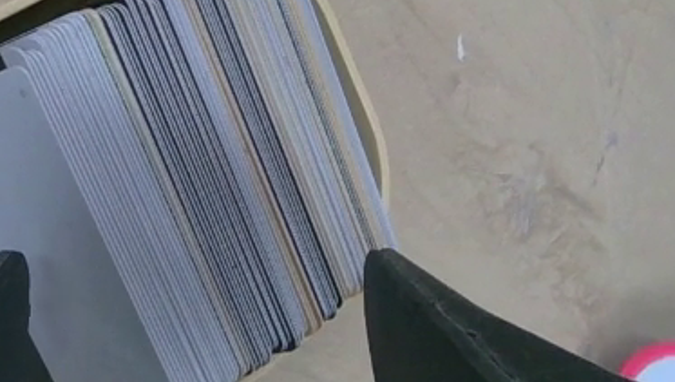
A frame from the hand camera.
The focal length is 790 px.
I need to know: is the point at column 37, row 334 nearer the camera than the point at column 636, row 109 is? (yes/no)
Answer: Yes
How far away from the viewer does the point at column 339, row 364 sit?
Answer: About 25.7 cm
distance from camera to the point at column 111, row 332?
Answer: About 15.9 cm
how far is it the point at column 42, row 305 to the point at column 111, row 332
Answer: About 1.9 cm
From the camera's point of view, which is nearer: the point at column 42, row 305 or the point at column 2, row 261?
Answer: The point at column 2, row 261
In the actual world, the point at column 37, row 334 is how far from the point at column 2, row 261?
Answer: About 4.7 cm
